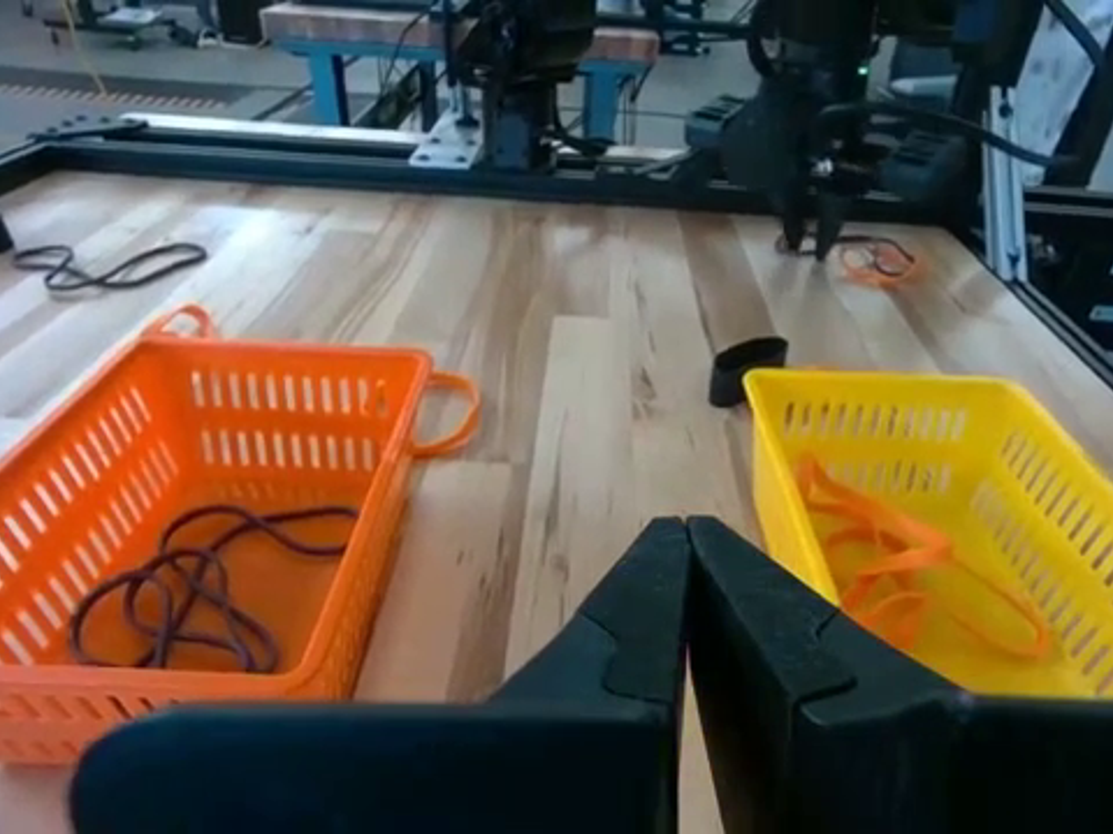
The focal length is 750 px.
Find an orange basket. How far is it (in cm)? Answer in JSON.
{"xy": [258, 427], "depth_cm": 29.3}
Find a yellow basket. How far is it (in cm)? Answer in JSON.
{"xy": [949, 443], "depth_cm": 30.5}
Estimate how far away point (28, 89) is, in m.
3.89
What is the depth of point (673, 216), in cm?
59.7
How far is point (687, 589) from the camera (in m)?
0.08
